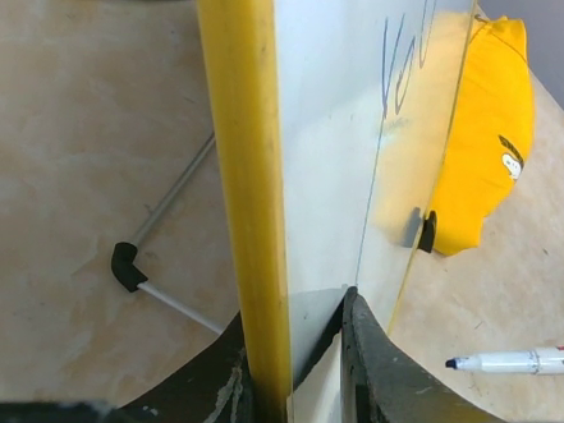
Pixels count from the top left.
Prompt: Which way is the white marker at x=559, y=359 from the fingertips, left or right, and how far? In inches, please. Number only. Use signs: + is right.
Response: 3.6

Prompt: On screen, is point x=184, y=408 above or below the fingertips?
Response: below

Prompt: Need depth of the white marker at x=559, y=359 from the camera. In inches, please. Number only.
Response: 7.7

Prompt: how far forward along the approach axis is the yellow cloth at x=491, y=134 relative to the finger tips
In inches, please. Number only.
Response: 11.6

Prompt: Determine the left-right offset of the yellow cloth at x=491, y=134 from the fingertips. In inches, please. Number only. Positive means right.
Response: 6.4

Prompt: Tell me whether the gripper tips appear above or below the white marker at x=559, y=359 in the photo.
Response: above

